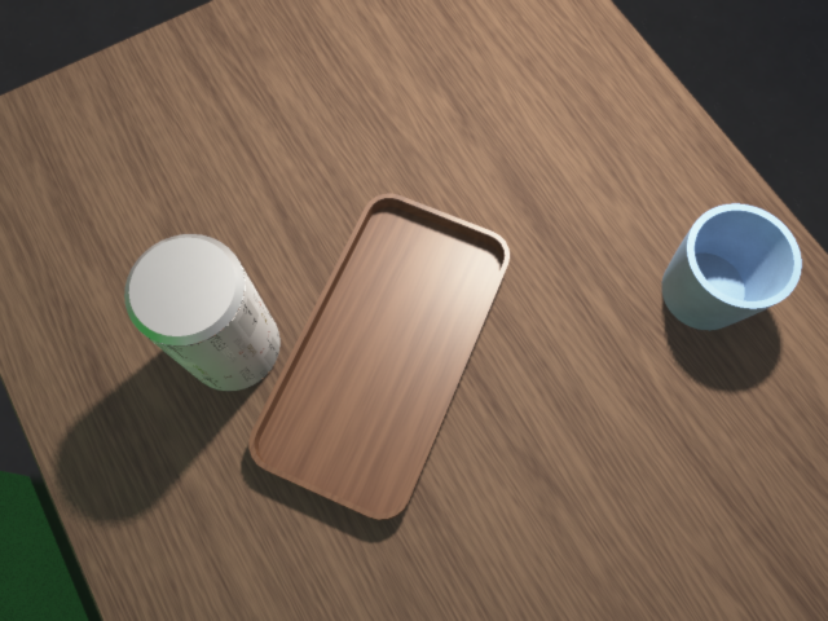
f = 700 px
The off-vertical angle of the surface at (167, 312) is 90°.
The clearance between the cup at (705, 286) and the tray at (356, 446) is 4.4 in.
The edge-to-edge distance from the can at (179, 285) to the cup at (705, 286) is 10.8 in.
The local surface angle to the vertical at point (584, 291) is 90°.
